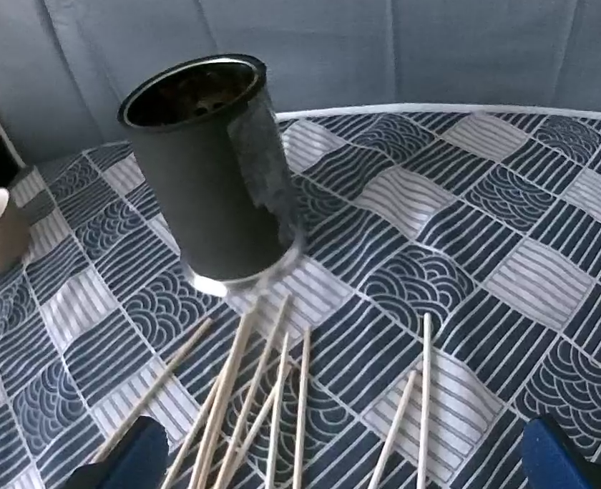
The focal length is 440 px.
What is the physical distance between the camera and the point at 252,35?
1.498 feet

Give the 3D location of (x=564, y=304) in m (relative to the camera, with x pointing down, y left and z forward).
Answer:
(0.044, -0.211, 0.304)

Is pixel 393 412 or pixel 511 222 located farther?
pixel 511 222

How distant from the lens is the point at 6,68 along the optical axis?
0.486m

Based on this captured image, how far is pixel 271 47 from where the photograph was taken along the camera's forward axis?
466 millimetres

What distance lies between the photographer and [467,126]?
472mm

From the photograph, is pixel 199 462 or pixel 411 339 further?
pixel 411 339

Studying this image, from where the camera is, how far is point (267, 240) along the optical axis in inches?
13.44

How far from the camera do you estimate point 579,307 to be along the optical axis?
0.982 feet

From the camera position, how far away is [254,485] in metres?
0.256

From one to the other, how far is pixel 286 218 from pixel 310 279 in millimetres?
55

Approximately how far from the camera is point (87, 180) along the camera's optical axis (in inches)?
21.18

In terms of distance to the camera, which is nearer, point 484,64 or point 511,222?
point 511,222

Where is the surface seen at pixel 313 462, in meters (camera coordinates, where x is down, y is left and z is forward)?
(0.140, -0.007, 0.260)

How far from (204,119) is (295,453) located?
0.715ft

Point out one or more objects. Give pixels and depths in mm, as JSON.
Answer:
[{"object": "holder", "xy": [217, 177], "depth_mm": 286}]

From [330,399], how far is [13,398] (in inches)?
11.60

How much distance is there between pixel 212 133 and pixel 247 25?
255mm
